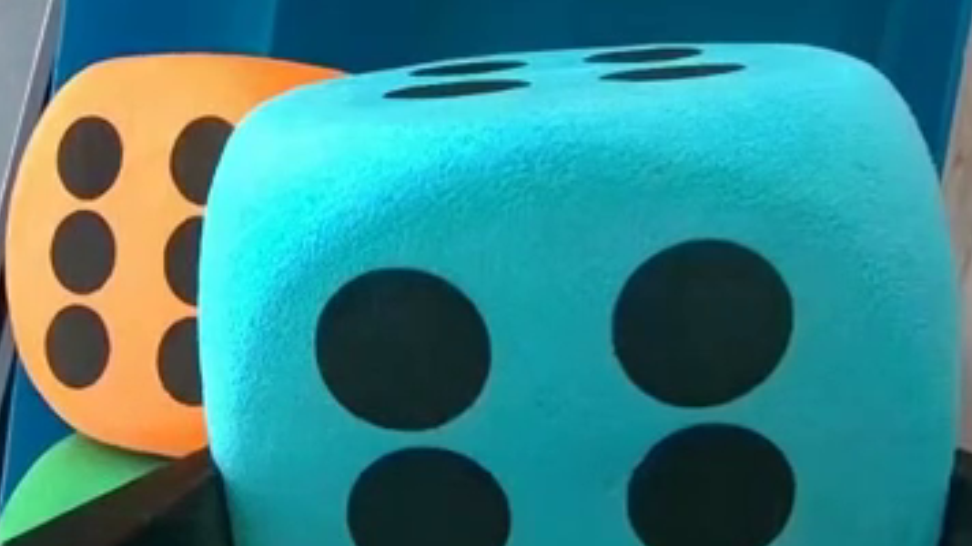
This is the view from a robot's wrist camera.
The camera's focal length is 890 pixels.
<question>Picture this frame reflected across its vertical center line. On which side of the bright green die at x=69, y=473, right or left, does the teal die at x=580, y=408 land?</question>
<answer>left</answer>
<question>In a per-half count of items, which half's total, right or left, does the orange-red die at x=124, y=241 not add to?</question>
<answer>right</answer>
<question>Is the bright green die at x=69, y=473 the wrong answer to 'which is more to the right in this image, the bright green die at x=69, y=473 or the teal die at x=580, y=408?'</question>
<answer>yes</answer>
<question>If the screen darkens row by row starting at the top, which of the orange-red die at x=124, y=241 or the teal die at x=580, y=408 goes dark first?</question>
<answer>the orange-red die</answer>
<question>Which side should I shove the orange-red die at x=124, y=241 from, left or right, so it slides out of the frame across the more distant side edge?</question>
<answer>left</answer>
